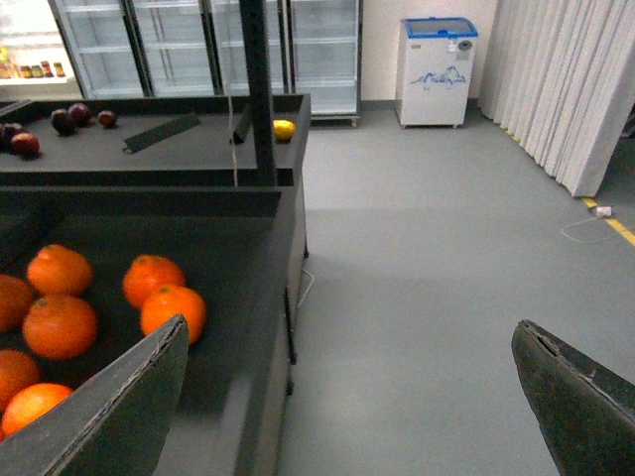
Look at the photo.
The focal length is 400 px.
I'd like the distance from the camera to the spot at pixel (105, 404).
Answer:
Somewhere near 6.8 centimeters.
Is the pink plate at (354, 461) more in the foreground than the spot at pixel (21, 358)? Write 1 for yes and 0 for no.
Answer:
The camera can't see the pink plate from here.
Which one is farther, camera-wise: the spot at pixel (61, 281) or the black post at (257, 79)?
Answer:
Looks like the black post at (257, 79).
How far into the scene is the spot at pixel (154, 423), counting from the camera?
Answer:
Its depth is about 8.2 centimeters.
